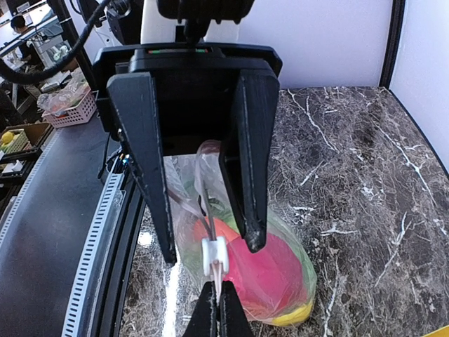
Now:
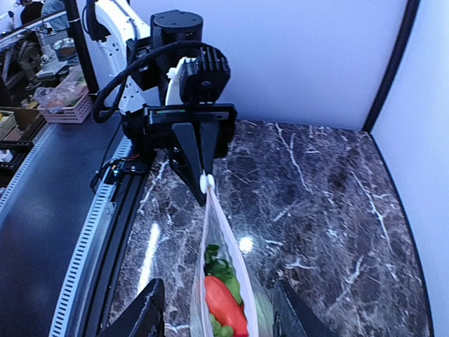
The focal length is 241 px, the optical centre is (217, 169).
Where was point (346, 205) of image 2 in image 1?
[377, 160]
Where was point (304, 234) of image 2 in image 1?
[337, 196]
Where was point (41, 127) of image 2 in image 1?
[49, 134]
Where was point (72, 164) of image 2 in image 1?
[80, 161]
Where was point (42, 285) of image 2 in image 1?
[53, 287]
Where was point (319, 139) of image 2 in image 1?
[336, 98]
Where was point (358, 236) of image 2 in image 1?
[397, 192]
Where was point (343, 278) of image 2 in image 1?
[388, 240]
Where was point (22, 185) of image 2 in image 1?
[32, 190]
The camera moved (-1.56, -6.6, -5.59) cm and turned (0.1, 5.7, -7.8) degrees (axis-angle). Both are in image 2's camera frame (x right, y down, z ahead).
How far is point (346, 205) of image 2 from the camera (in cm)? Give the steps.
Match in image 1: (377, 160)
Lens distortion: too large to triangulate
Depth ~ 55.1 cm
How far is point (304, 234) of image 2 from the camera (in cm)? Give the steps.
Match in image 1: (337, 196)
Lens distortion: too large to triangulate
Depth ~ 50.3 cm
